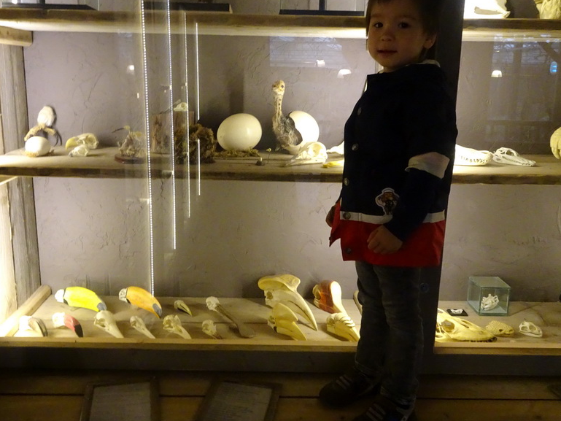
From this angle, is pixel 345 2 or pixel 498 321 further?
pixel 498 321

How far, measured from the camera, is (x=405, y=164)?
1061 millimetres

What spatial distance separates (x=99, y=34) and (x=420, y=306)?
1.18 meters

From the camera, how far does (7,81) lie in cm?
145

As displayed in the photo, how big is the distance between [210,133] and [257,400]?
715mm

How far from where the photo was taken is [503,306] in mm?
1635

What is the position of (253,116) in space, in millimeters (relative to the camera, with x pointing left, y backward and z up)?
(83, -1510, 287)

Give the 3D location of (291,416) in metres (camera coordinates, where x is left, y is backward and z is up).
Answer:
(-0.03, -1.26, -0.51)

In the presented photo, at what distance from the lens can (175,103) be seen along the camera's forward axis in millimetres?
1347

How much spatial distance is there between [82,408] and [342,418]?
2.10 feet

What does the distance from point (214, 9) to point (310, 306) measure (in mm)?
943

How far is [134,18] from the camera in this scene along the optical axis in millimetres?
1278

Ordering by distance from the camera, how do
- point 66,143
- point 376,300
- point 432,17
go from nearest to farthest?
1. point 432,17
2. point 376,300
3. point 66,143

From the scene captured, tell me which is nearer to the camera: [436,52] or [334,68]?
[436,52]

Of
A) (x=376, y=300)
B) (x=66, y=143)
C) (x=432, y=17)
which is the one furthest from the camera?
(x=66, y=143)

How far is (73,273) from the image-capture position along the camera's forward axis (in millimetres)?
1658

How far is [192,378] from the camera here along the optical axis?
1389mm

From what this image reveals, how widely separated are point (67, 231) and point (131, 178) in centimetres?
40

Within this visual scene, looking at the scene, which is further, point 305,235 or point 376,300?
point 305,235

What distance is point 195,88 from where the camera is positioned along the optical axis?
55.5 inches

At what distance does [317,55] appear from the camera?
4.72 ft

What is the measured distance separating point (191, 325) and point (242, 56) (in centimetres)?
82

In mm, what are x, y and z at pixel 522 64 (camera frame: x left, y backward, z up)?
(-691, -1451, 419)
